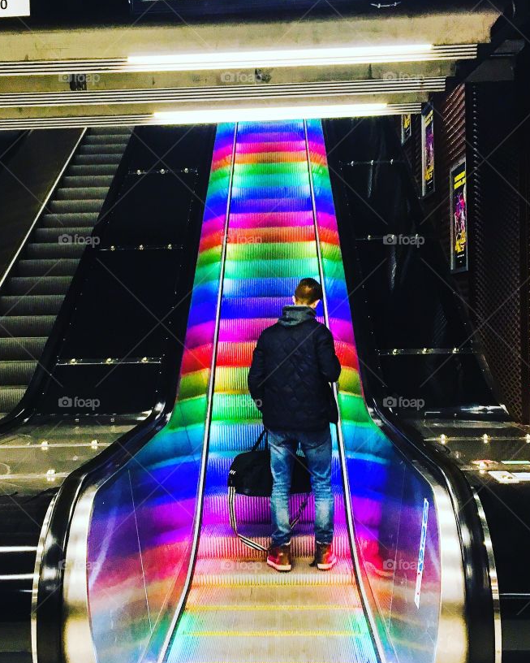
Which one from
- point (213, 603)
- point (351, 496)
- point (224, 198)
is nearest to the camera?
point (213, 603)

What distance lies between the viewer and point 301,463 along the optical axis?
531 centimetres

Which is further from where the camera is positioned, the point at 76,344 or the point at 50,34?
the point at 76,344

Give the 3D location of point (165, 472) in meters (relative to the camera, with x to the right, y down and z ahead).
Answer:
(-0.59, 0.83, 4.50)

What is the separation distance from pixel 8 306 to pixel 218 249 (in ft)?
7.78

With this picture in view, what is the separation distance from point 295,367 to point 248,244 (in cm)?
392

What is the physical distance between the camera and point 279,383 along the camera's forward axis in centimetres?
473

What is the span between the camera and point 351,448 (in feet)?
19.1

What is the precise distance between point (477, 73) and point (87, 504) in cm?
351

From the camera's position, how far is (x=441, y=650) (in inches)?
103

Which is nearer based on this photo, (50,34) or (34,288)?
(50,34)

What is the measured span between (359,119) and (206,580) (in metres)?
7.01

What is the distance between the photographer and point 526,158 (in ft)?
18.1

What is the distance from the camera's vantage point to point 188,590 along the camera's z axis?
4704mm

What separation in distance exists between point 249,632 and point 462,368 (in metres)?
2.72

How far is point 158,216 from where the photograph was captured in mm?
8002

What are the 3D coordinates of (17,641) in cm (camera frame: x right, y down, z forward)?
(-84, 105, 258)

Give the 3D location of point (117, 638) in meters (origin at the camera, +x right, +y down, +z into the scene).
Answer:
(-0.57, 1.18, 2.94)

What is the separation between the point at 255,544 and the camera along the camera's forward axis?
17.2 feet

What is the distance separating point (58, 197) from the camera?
29.0ft

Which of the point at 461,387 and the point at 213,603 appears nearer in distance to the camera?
the point at 213,603

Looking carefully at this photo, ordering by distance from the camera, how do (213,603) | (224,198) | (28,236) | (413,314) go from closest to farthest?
(213,603)
(413,314)
(28,236)
(224,198)

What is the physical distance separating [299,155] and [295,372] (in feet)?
18.9
